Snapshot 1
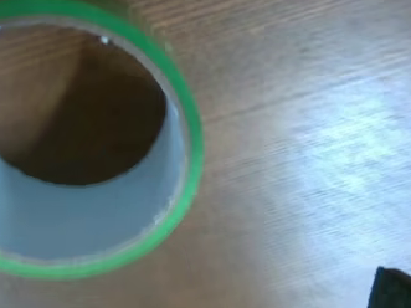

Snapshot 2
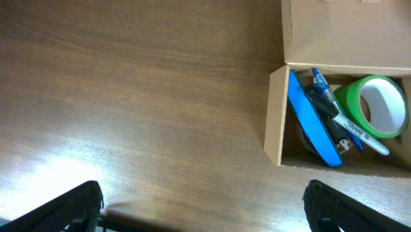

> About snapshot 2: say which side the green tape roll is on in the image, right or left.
Right.
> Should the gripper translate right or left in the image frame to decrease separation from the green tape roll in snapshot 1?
Left.
